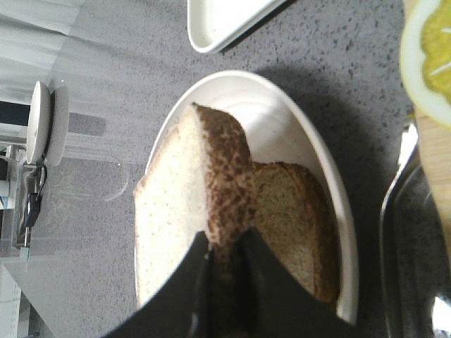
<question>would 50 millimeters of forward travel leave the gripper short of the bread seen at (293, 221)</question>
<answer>nope</answer>
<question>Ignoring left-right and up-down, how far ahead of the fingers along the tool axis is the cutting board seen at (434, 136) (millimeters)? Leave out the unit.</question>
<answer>10</answer>
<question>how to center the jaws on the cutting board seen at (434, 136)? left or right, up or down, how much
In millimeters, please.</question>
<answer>right: 65 and up: 39</answer>
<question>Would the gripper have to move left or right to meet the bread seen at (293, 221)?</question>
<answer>right</answer>
